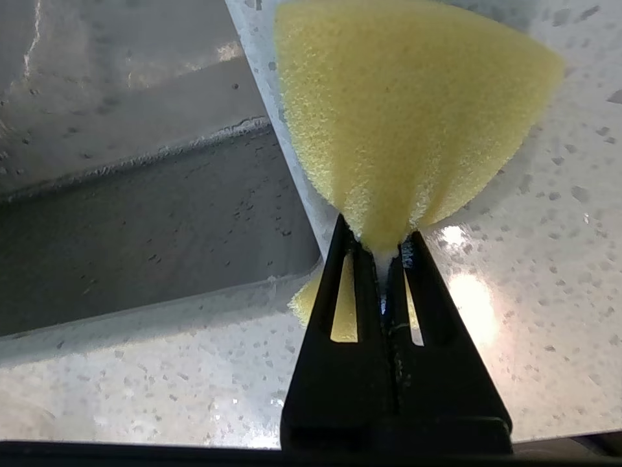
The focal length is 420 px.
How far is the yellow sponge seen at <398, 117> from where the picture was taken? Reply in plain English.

It's 90 mm away.

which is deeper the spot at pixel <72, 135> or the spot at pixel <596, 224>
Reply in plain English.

The spot at pixel <72, 135>.

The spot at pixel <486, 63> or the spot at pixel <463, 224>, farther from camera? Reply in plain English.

The spot at pixel <463, 224> is further.

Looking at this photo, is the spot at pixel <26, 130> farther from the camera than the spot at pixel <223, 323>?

Yes.

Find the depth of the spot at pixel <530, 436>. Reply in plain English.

Looks like 167 mm.

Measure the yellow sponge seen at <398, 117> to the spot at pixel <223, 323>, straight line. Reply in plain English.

Approximately 102 mm.

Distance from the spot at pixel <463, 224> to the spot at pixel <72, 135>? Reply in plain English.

About 328 mm apart.

